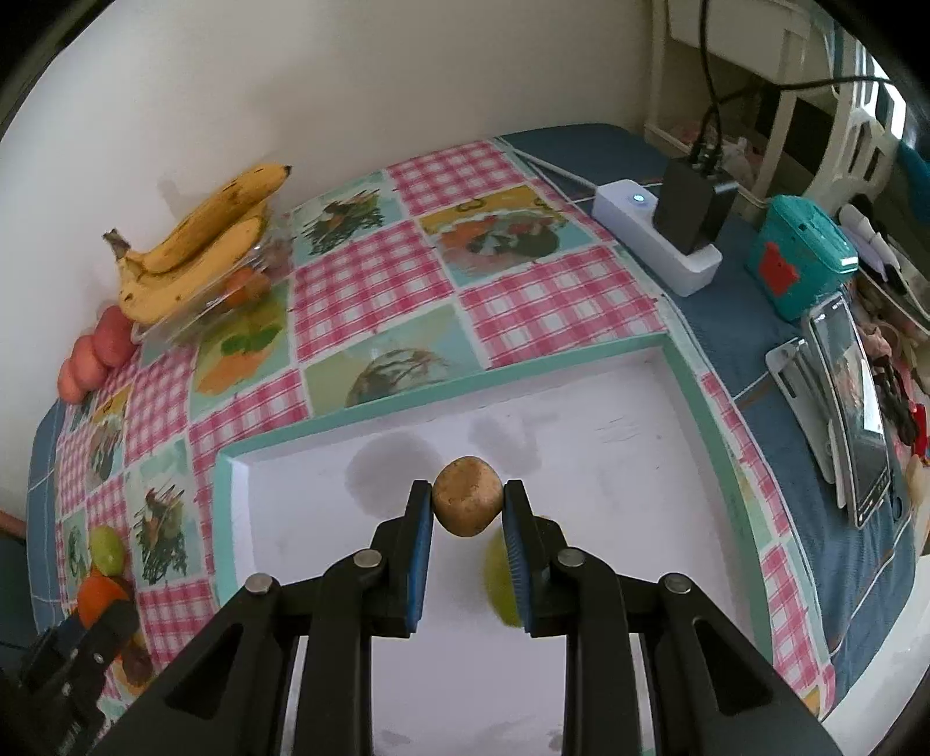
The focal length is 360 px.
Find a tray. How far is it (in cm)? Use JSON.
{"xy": [442, 387], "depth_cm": 19.6}
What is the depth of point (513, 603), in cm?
14.2
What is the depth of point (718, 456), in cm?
15.3
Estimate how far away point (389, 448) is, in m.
0.20
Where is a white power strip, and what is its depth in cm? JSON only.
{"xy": [657, 245], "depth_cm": 21.7}
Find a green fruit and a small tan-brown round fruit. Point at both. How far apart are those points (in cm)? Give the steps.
Green fruit: pixel (499, 588), depth ≈ 14.8 cm
Small tan-brown round fruit: pixel (467, 503), depth ≈ 10.7 cm
Gap across the image ≈ 5.7 cm
Depth gap = 14.8 - 10.7 = 4.1 cm
Straight-line distance = √(gap across the image² + depth gap²) = √(5.7² + 4.1²) = 7.0 cm
